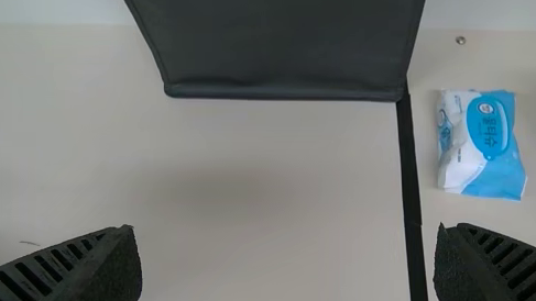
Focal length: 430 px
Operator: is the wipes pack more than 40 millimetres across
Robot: yes
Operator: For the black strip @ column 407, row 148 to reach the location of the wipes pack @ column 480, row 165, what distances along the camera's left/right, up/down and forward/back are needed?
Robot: right 62 millimetres, down 26 millimetres, back 67 millimetres
